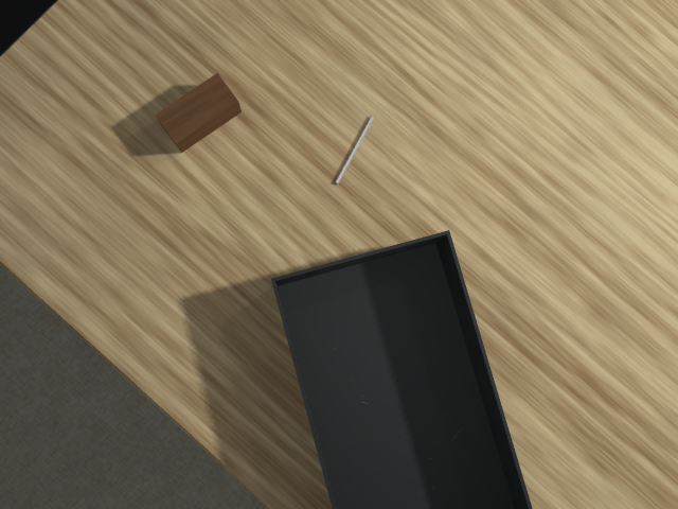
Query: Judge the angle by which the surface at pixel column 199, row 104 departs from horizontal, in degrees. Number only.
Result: 0
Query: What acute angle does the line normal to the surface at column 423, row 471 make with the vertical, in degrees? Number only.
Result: 0
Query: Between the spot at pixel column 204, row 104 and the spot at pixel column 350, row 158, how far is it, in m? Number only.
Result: 0.111
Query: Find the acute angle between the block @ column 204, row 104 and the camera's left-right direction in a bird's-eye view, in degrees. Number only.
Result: 36
